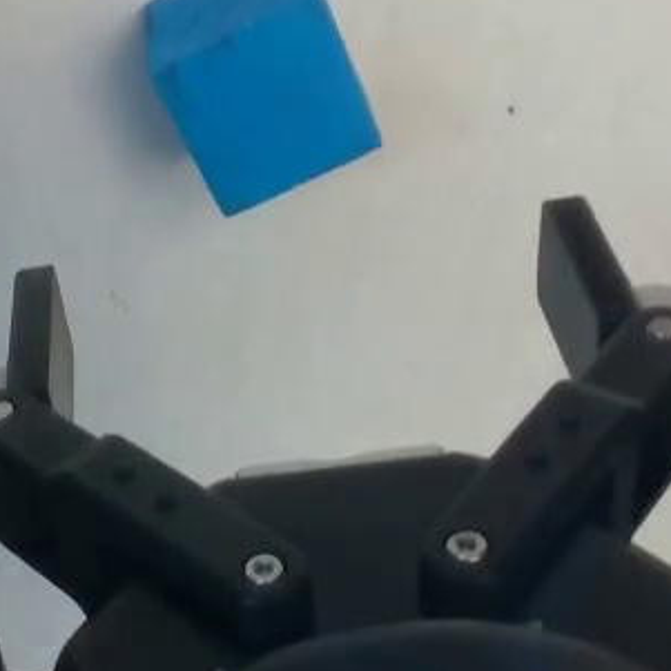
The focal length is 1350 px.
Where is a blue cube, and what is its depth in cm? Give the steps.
Pixel: (259, 70)
Edge pixels: (167, 115), (339, 36)
Size in pixels = √((339 − 167)² + (115 − 36)²) = 189 px
True size ≈ 4.9 cm
Distance from the camera = focal length × true size ÷ size in pixels = 1350 × 4.9 ÷ 189 = 35.0 cm
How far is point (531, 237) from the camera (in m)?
0.45
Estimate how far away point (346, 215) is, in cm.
44.6
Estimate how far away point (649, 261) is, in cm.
45.8
